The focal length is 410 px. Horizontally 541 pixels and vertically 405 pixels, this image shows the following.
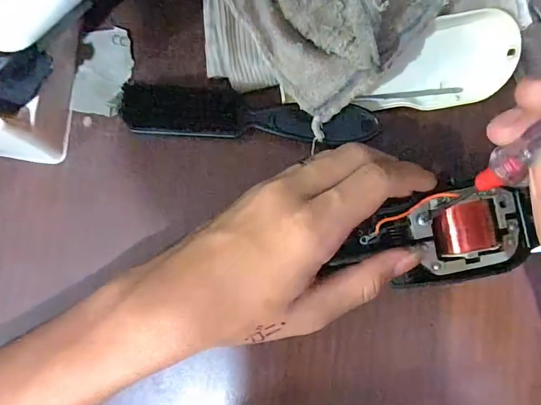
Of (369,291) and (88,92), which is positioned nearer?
(369,291)

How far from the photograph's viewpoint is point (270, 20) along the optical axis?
0.693 ft

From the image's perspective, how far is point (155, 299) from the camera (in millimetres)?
191

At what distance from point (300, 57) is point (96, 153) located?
0.408 ft

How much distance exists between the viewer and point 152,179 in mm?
241

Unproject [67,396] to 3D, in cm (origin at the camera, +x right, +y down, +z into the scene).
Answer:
(-8.4, 8.2, 17.9)

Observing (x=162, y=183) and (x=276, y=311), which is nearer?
(x=276, y=311)

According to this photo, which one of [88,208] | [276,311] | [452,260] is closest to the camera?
[276,311]

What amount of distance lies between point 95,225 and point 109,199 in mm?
16

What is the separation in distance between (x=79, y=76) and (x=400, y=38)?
178 mm

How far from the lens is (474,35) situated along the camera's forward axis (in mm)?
232

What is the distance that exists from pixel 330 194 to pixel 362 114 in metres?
0.08

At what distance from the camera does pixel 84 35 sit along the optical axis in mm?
244

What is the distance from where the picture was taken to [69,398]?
0.587ft

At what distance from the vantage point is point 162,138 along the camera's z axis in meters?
0.24

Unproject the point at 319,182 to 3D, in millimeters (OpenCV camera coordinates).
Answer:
(23, -9, 190)

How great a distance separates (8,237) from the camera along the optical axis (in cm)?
23.2

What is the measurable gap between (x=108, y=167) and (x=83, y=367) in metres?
0.11

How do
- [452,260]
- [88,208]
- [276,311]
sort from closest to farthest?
[276,311] → [452,260] → [88,208]

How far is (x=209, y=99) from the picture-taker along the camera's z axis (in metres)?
0.24

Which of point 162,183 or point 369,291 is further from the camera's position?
point 162,183

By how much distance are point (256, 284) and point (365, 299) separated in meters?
0.06

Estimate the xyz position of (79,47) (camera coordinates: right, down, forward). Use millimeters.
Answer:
(-106, -87, 245)
